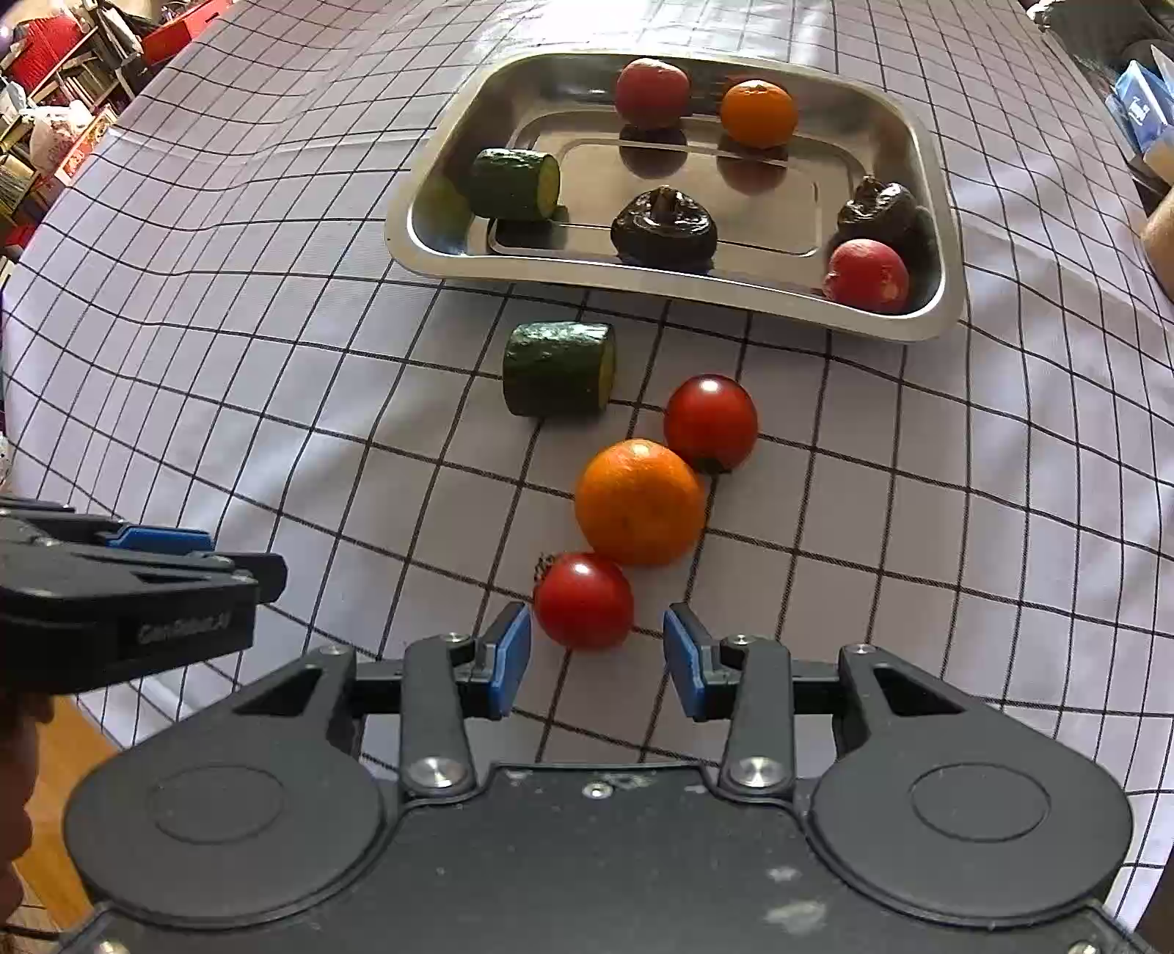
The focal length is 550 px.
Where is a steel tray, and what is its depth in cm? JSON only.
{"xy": [412, 235], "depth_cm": 21.4}
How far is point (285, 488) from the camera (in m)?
0.220
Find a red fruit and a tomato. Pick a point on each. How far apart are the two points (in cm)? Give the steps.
Red fruit: at (652, 92), depth ≈ 23.3 cm
Tomato: at (709, 421), depth ≈ 18.2 cm
Difference across the image ≈ 18.7 cm
Depth difference = 23.3 − 18.2 = 5.1 cm
Straight-line distance = √(difference across the image² + depth difference²) = √(18.7² + 5.1²) = 19.4 cm
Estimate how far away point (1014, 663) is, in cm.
16.9
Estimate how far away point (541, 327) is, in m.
0.191
